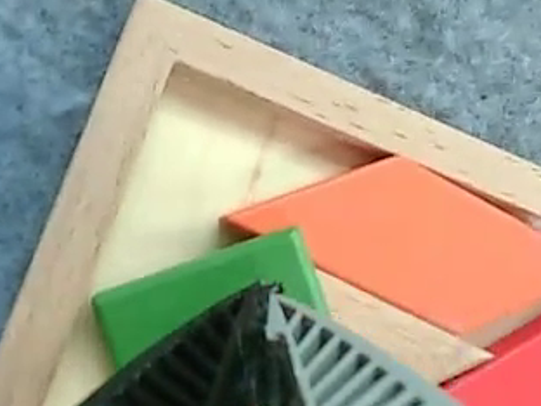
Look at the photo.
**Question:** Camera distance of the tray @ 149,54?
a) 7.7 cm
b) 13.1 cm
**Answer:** b) 13.1 cm

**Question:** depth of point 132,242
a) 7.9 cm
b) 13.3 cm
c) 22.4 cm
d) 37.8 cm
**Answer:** b) 13.3 cm

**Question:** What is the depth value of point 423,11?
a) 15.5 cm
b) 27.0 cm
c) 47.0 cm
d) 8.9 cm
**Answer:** a) 15.5 cm

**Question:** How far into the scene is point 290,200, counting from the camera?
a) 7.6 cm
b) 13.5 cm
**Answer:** b) 13.5 cm

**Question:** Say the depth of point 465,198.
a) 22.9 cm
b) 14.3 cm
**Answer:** b) 14.3 cm

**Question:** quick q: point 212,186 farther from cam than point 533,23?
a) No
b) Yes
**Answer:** a) No

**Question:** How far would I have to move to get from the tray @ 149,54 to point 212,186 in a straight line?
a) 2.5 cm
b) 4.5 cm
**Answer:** a) 2.5 cm

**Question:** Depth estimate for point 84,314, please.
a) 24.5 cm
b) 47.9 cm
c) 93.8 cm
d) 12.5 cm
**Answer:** d) 12.5 cm

